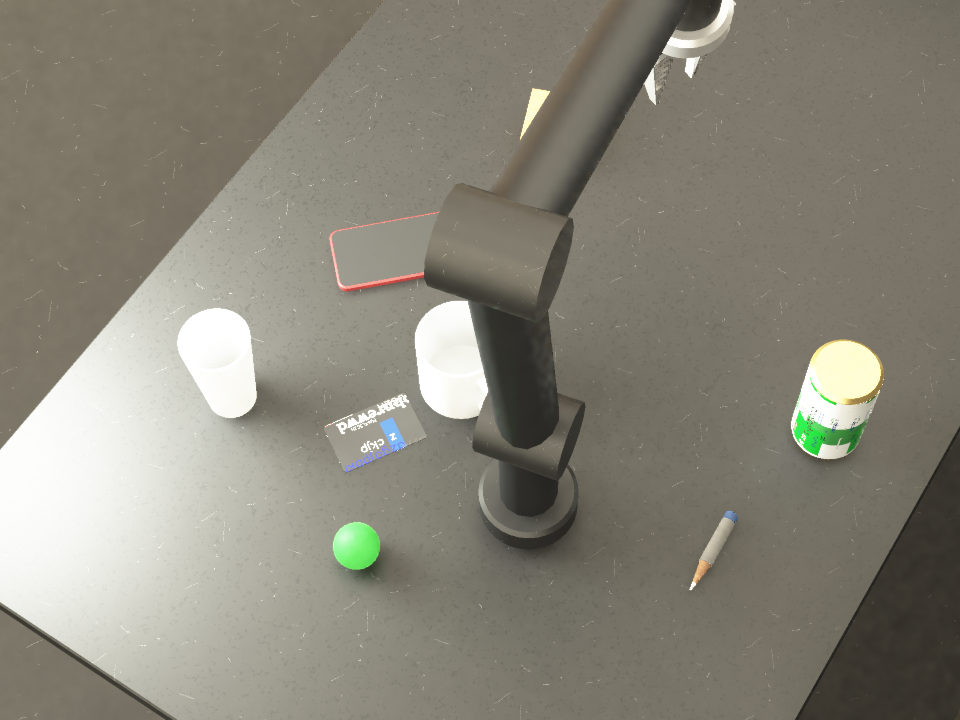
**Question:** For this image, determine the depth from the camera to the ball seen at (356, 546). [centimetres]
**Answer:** 149

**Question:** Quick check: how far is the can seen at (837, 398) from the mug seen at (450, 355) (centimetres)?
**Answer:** 38

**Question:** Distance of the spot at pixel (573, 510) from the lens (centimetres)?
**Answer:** 152

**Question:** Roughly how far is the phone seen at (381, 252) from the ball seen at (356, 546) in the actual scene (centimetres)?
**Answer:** 33

